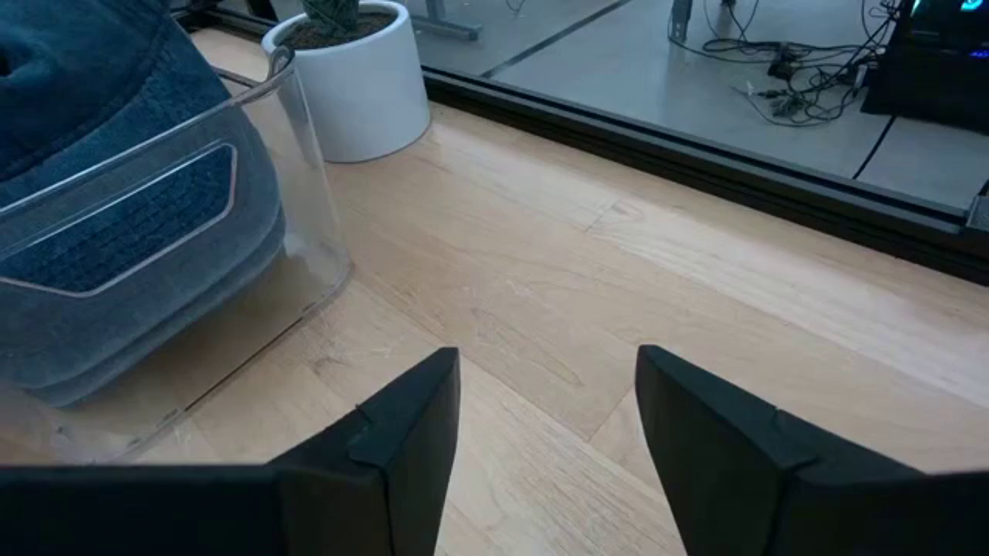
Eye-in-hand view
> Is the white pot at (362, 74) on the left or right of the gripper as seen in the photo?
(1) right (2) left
(2) left
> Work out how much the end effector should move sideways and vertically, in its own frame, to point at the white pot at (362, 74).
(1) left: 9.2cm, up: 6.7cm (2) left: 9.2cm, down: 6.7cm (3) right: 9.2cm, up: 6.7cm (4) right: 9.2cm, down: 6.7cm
(1) left: 9.2cm, up: 6.7cm
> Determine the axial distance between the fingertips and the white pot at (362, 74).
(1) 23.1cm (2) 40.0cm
(1) 23.1cm
